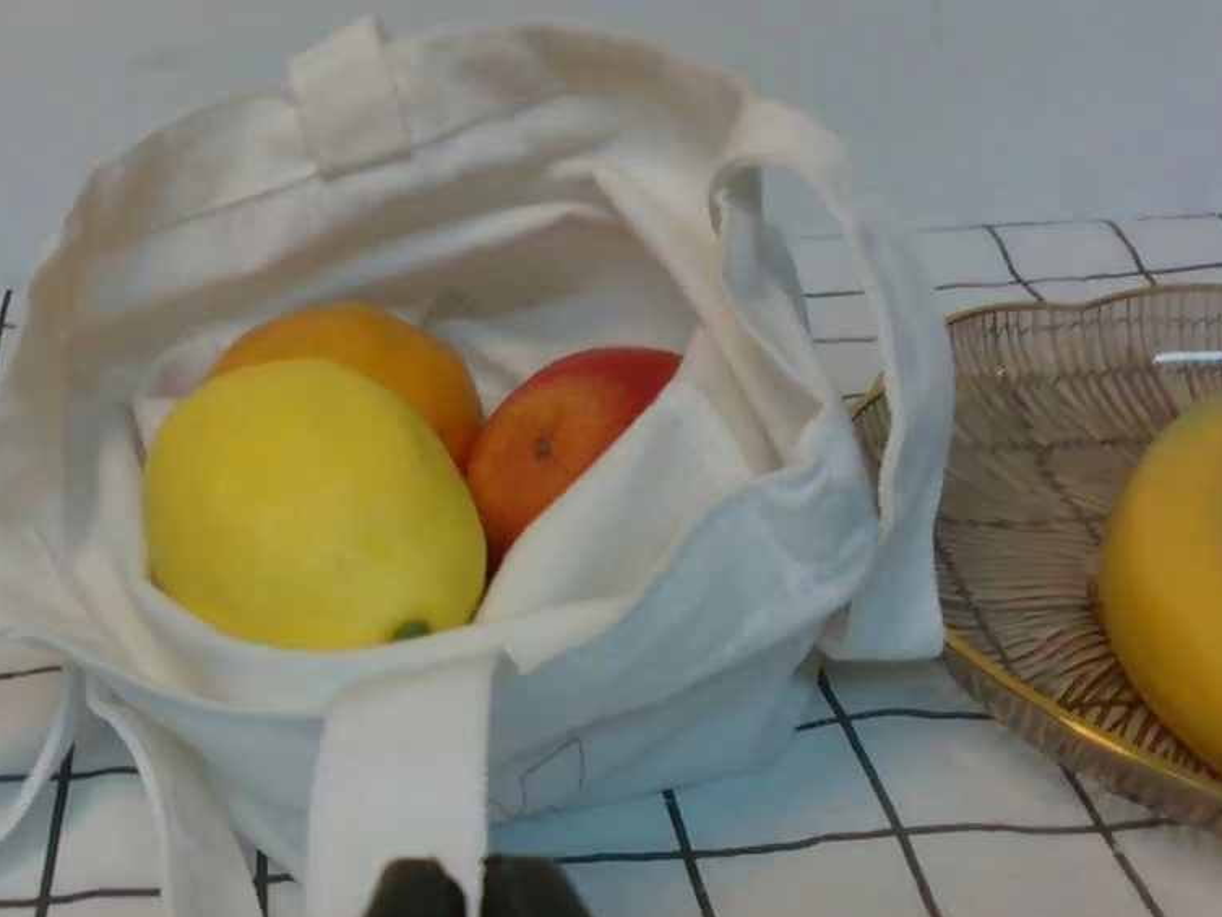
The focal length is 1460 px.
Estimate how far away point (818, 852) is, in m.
0.327
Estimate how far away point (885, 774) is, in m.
0.346
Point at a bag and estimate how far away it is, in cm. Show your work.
Location: (490, 180)
Endpoints: (138, 143), (544, 811)
Size in the image = sqrt((544 - 138)^2 + (811 - 143)^2) = 782 px
Physical size ≈ 18.4 cm
Depth = focal length * physical size / size in the image = 1460 * 18.4 / 782 = 34.4 cm
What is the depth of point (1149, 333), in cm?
45.5
